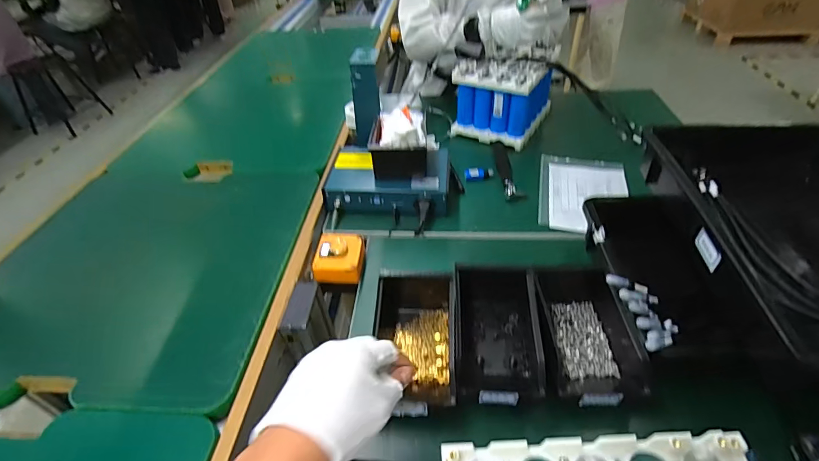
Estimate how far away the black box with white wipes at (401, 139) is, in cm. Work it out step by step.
Edge pixels: (397, 108), (397, 181)
Real size parallel to the image plane ≈ 14.2 cm
Size in the image = 181 - 108 = 73 px
Focal length ≈ 410 px
Distance = focal length * real size / size in the image = 410 * 14.2 / 73 = 79.8 cm
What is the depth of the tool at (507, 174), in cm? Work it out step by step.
Edge pixels: (497, 142), (515, 199)
Real size parallel to the image plane ≈ 12.7 cm
Size in the image = sqrt((515 - 497)^2 + (199 - 142)^2) = 60 px
Distance = focal length * real size / size in the image = 410 * 12.7 / 60 = 86.8 cm
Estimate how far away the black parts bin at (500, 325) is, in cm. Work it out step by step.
Edge pixels: (500, 268), (500, 391)
Real size parallel to the image plane ≈ 16.2 cm
Size in the image = 391 - 268 = 123 px
Distance = focal length * real size / size in the image = 410 * 16.2 / 123 = 54.0 cm
